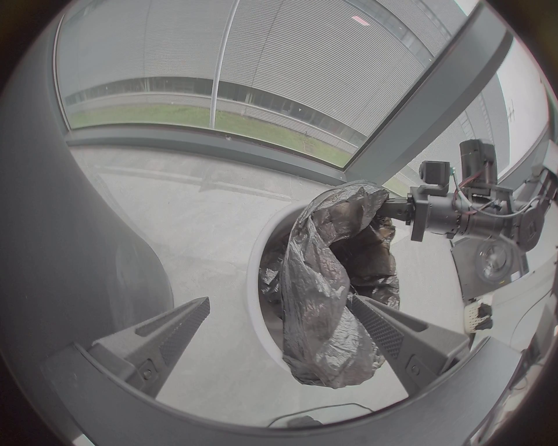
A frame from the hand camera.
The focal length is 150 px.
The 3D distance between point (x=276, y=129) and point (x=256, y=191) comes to 24 centimeters.
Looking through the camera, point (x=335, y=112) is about 41 centimeters away.
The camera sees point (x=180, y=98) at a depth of 34 centimeters.
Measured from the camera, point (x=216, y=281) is 32 centimeters away.
